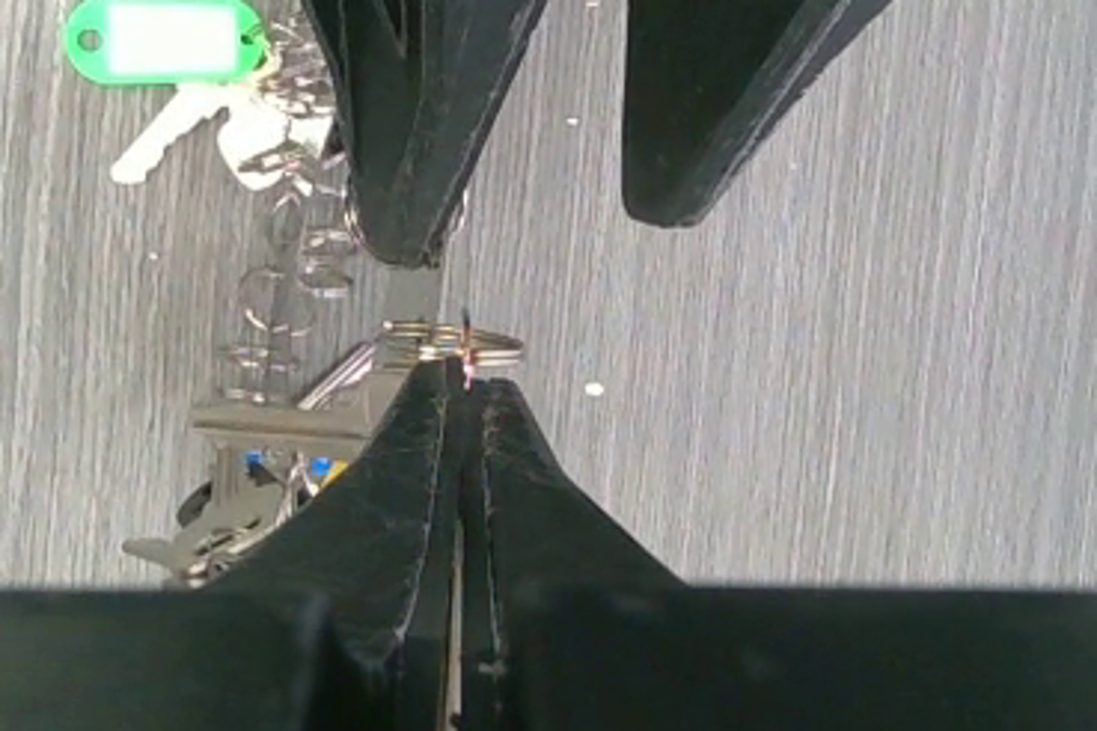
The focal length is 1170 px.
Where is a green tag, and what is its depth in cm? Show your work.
Location: (126, 40)
Edge pixels: (66, 40), (266, 40)
Apparent size = 266 - 66 = 200 px
Actual size ≈ 4.9 cm
Distance = focal length × actual size / apparent size = 1170 × 4.9 / 200 = 28.7 cm
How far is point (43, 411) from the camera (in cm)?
29.4
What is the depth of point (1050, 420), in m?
0.415
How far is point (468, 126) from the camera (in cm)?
14.6
